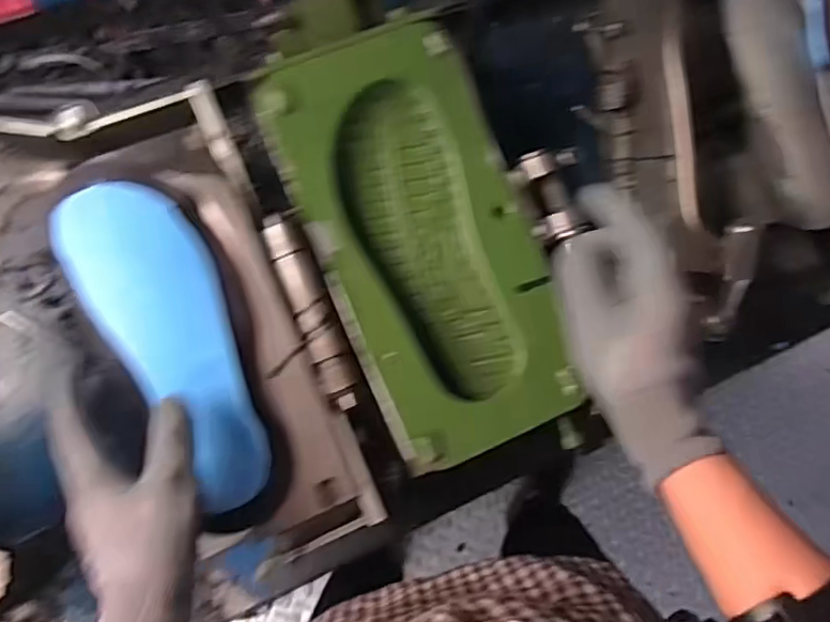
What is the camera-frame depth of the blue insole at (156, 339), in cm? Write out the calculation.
Edges: (88, 184), (268, 485)
True size parallel to the image plane ≈ 25.1 cm
Size in pixels = √((268 - 88)² + (485 - 184)²) = 351 px
Focal length ≈ 650 px
Distance = focal length · true size / size in pixels = 650 · 25.1 / 351 = 46.5 cm
